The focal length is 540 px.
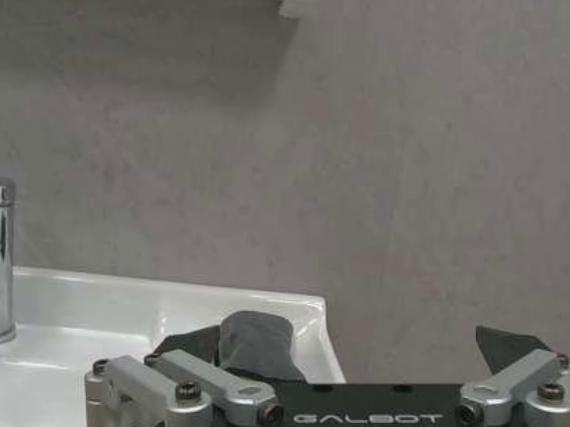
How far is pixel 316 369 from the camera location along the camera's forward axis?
611mm

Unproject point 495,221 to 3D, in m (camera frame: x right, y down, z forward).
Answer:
(0.303, 0.012, 0.753)

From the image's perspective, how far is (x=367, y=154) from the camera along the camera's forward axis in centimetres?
72.1

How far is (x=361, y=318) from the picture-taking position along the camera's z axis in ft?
2.515

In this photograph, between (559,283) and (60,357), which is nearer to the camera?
(60,357)

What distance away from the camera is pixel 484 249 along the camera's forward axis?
760mm

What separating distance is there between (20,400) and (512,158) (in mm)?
685

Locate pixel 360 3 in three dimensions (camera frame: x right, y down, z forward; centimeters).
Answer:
(9.7, -27.1, 68.3)

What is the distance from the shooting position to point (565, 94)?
0.724 m

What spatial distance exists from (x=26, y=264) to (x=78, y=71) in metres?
0.256

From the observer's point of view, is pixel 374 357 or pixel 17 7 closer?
pixel 17 7

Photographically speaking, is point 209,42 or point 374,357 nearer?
point 209,42

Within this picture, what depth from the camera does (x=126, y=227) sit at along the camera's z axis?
2.340 feet

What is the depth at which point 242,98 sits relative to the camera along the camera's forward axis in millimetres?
694

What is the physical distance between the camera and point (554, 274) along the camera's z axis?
2.536 ft

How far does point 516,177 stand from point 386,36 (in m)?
0.271

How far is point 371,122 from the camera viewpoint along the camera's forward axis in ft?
2.341

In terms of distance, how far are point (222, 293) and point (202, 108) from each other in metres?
0.244

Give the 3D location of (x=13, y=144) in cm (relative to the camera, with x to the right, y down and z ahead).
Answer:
(-33.3, -8.5, 68.1)

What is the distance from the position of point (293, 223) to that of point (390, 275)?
15.9 cm

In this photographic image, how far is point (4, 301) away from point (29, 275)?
57 millimetres
